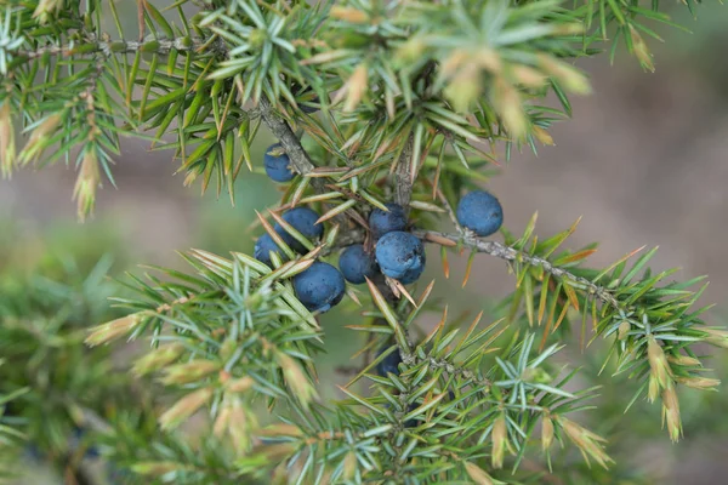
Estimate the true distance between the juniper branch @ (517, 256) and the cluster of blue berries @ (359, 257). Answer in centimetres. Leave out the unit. 2.5
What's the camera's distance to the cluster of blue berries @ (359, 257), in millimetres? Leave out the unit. 136
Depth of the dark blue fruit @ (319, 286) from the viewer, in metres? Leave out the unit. 0.127
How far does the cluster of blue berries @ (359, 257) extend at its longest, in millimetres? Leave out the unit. 37
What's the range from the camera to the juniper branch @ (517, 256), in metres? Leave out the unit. 0.138
